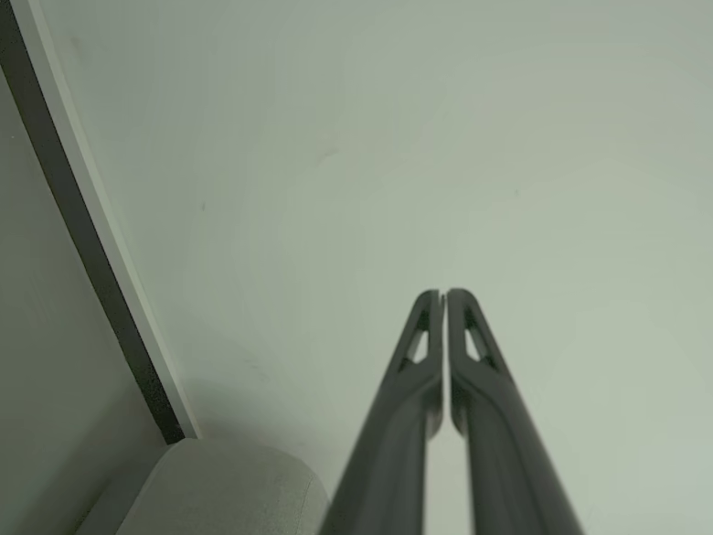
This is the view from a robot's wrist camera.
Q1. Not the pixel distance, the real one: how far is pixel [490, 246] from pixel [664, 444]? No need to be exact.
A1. 47 centimeters

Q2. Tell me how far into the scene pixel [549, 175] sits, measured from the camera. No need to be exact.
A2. 49 centimeters

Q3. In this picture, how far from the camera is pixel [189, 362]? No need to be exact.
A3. 73 centimeters

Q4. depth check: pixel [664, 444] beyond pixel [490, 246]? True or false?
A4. true

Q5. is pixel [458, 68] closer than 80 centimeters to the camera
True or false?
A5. true

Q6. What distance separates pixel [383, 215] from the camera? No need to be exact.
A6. 55 centimeters

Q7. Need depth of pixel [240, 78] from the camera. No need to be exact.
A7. 50 centimeters

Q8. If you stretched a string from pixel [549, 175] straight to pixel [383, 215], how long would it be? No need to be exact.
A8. 20 centimeters

